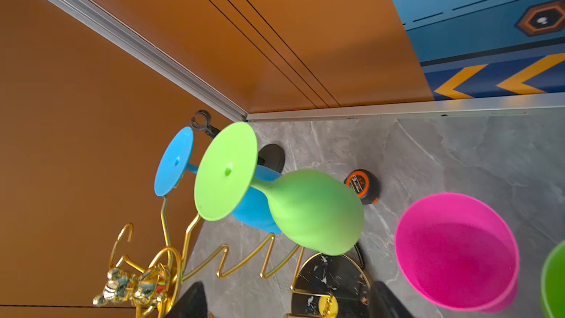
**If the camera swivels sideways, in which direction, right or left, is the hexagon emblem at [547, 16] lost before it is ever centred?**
Left.

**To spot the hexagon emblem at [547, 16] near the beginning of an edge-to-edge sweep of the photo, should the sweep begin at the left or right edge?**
Right.

